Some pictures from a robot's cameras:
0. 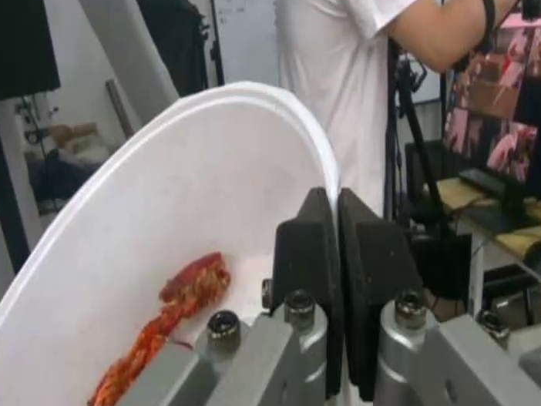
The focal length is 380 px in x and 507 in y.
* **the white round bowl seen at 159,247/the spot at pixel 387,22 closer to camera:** The white round bowl seen at 159,247
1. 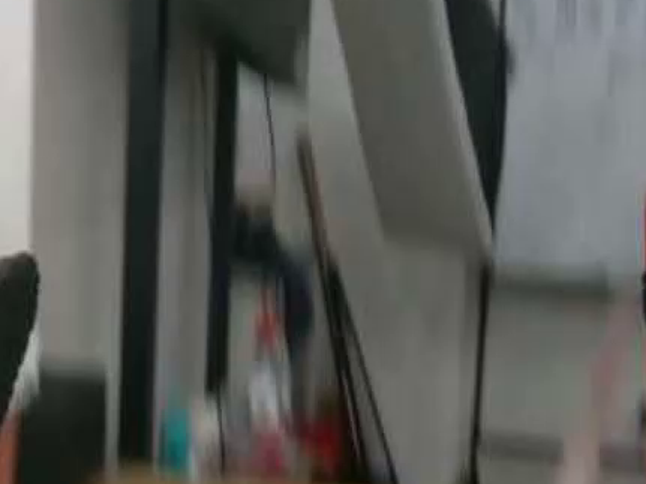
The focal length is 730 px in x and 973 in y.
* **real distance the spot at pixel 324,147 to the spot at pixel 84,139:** 6.5 feet
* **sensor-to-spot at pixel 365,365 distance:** 9.5 feet
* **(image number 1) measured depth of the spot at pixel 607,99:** 8.4 feet
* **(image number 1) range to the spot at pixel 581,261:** 8.7 feet
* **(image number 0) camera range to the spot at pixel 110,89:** 8.2 feet
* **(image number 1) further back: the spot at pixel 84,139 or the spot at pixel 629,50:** The spot at pixel 629,50
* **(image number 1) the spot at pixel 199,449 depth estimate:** 4.0 feet
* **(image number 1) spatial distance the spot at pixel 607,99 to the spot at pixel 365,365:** 3.7 feet
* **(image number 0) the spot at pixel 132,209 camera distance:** 0.8 feet
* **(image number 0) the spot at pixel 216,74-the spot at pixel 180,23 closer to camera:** The spot at pixel 180,23
